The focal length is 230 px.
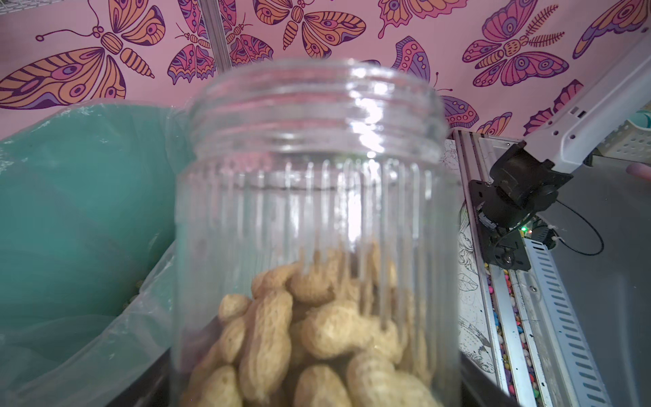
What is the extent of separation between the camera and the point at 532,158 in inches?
13.41

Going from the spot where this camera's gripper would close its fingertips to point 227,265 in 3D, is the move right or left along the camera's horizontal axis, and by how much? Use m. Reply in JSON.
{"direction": "left", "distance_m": 0.018}

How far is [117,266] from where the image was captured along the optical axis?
29.0 cm

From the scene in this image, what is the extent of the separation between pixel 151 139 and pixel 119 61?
1.179 feet

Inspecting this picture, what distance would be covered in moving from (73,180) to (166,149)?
9.0 centimetres

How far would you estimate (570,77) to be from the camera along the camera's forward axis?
0.538 meters

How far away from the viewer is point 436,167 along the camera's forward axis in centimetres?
4.9

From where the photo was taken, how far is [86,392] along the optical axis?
0.091 metres

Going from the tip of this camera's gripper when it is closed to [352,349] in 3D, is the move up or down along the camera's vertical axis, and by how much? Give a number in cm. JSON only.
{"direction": "up", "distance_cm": 2.7}

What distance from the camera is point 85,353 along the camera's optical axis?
9.4 cm

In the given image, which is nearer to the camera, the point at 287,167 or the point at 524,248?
the point at 287,167

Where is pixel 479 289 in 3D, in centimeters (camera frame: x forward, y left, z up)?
(37.4, -27.0, -13.8)

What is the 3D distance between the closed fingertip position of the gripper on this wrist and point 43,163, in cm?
28.7

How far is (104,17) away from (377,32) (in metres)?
0.556

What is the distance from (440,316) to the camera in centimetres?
4.6

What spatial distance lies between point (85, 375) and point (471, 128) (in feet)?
2.750

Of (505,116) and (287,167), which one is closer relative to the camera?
(287,167)

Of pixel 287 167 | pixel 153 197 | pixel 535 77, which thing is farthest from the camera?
pixel 535 77

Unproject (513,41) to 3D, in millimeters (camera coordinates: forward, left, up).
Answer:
(510, -444, 329)

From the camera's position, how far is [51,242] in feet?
0.730

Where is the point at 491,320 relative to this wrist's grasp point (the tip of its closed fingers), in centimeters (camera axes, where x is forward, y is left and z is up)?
(25.2, -26.8, -12.2)

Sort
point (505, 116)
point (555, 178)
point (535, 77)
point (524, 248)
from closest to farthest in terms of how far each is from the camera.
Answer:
point (555, 178), point (524, 248), point (535, 77), point (505, 116)

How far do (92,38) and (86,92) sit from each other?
0.092 metres

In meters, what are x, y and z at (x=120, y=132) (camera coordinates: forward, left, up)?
(0.247, 0.210, 0.068)

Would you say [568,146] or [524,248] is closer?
[568,146]

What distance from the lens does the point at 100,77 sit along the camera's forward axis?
0.439m

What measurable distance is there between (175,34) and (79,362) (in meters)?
0.688
